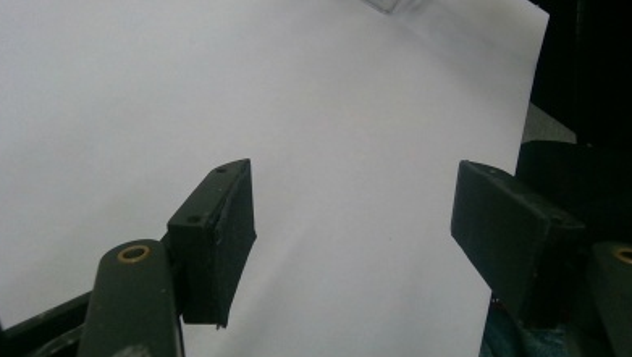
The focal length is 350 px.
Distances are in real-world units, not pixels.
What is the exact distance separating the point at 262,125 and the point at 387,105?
0.10 m

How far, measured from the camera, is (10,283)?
139 millimetres

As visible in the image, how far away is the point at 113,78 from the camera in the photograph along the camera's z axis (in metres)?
0.21

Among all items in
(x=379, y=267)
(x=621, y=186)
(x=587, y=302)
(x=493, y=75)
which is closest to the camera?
(x=587, y=302)

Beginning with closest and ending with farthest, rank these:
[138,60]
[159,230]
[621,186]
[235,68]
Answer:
[159,230]
[138,60]
[235,68]
[621,186]

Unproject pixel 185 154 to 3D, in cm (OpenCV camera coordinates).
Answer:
(-7.2, -1.3, 19.3)

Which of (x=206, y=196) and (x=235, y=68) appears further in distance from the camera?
(x=235, y=68)

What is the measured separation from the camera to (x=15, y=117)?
176 millimetres

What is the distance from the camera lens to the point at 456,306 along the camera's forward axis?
0.640 feet

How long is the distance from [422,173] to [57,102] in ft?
0.73

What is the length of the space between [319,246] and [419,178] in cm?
9.2

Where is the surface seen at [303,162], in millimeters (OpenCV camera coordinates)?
(-8, -10, 215)

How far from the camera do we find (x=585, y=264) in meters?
0.07

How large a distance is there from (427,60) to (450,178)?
0.13 metres

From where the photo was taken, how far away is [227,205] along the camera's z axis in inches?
3.11

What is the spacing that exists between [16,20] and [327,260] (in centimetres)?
22.8

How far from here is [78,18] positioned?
0.22m

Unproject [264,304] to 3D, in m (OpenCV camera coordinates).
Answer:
(-0.024, 0.059, 0.165)

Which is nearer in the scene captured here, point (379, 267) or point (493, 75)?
point (379, 267)

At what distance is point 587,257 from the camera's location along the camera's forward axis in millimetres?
67

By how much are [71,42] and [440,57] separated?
0.950 ft

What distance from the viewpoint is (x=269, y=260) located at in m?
0.18
